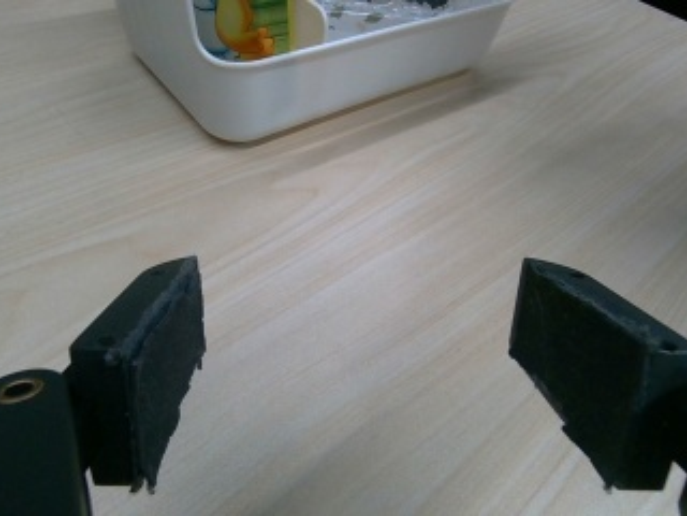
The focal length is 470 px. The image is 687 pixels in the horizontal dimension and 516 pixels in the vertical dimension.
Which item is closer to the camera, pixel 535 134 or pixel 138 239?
pixel 138 239

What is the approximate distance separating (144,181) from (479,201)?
169mm

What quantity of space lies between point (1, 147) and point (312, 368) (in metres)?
0.188

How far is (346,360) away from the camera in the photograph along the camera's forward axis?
0.581 feet

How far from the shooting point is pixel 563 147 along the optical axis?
0.290 metres

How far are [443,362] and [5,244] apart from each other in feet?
0.604

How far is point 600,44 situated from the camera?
1.291ft

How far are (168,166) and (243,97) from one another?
51 millimetres

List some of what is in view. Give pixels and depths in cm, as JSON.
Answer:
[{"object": "bin", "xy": [293, 91], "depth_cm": 23.0}]

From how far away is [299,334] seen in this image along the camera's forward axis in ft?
0.593

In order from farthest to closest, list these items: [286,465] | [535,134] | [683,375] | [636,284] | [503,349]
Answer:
[535,134]
[636,284]
[503,349]
[286,465]
[683,375]

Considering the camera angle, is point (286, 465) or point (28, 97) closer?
point (286, 465)

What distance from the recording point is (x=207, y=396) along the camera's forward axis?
16.0cm

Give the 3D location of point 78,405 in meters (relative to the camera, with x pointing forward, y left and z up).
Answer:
(0.065, 0.038, -0.021)

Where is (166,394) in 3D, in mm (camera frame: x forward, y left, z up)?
(77, 30, -23)

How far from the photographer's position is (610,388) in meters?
0.077

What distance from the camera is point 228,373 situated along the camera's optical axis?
16.6cm

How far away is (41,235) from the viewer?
189mm
